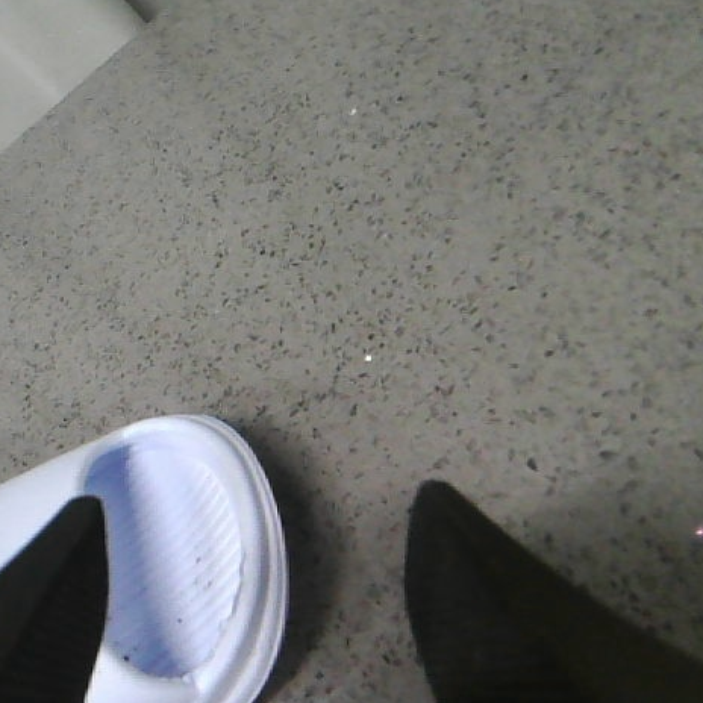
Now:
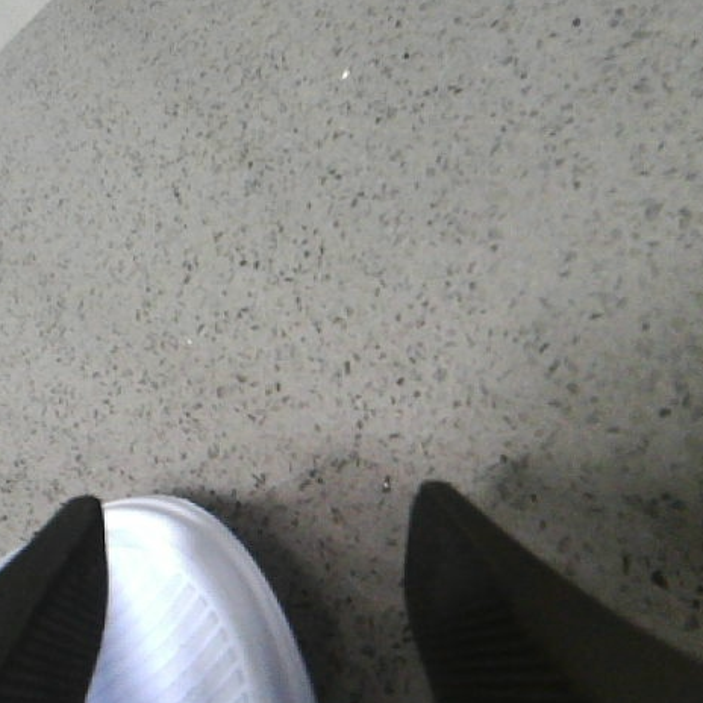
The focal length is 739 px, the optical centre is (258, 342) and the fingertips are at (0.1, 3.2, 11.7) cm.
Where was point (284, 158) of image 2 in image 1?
[300, 174]
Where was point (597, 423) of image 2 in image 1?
[503, 361]
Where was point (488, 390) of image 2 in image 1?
[432, 341]
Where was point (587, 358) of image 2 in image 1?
[502, 317]
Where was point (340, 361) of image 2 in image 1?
[328, 323]
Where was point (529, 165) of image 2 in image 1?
[479, 182]
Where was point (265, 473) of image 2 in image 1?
[266, 405]
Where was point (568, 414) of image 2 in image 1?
[484, 356]
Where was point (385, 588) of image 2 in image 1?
[345, 480]
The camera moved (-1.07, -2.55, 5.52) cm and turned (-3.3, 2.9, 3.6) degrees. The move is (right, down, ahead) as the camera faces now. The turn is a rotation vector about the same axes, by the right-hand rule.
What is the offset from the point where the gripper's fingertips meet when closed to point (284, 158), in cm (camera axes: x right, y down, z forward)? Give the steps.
Same point in image 1: (300, 174)
Lens distortion: small
Corrected for the turn = (300, 174) rotated by (3.3, -2.9, -3.6) degrees = (251, 128)
Shift in x = 251 - 284 = -33 px
Pixels from centre = 251 - 258 = -7 px
Depth = (focal length × move right - pixels from centre × move ahead) / shift = (739 × (-1.07) - (-7) × 5.52) / (-33) = (-790.73 - (-38.64)) / (-33) = -752.09 / (-33) = 22.8 cm
Right of the camera = (x - centre x) × depth / focal length = (284 - 258) × 22.8 / 739 = 0.8 cm
Down from the camera = (y - centre y) × depth / focal length = (158 - 342) × 22.8 / 739 = -5.7 cm
Offset = (right, down, depth) - fingertips = (0.8, -5.7, 22.8) - (0.1, 3.2, 11.7) = (0.7, -8.9, 11.1) cm
If I closed now, would that point be between the fingertips? no
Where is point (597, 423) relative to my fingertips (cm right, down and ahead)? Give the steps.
Same point in image 1: (503, 361)
Lens distortion: small
Corrected for the turn = (503, 361) rotated by (3.3, -2.9, -3.6) degrees = (462, 304)
Shift in x = 462 - 597 = -135 px
Pixels from centre = 462 - 258 = 204 px
Depth = (focal length × move right - pixels from centre × move ahead) / shift = (739 × (-1.07) - 204 × 5.52) / (-135) = (-790.73 - 1126.08) / (-135) = -1916.81 / (-135) = 14.2 cm
Right of the camera = (x - centre x) × depth / focal length = (597 - 258) × 14.2 / 739 = 6.5 cm
Down from the camera = (y - centre y) × depth / focal length = (423 - 342) × 14.2 / 739 = 1.6 cm
Offset = (right, down, depth) - fingertips = (6.5, 1.6, 14.2) - (0.1, 3.2, 11.7) = (6.4, -1.6, 2.5) cm
If I closed now, would that point be between the fingertips? no
